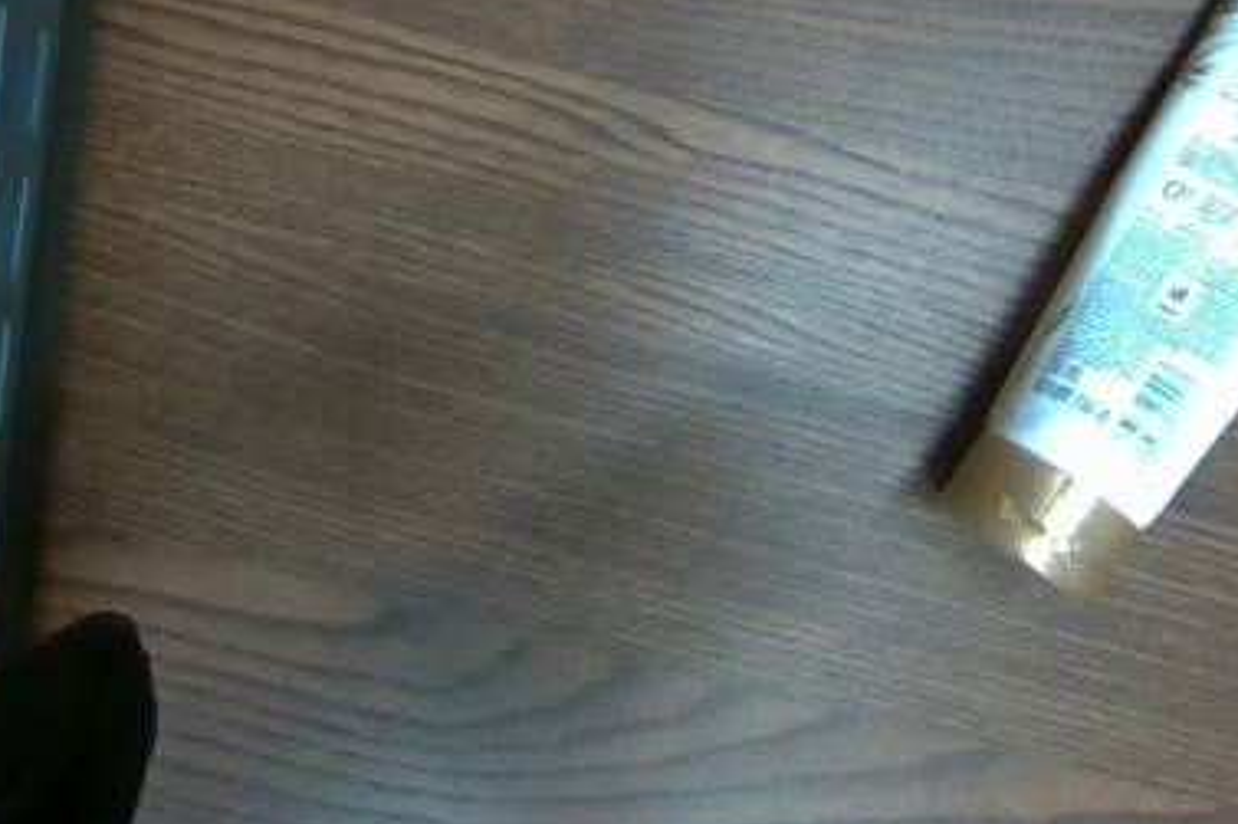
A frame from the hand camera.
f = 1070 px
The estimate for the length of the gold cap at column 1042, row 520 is 0.05 m.
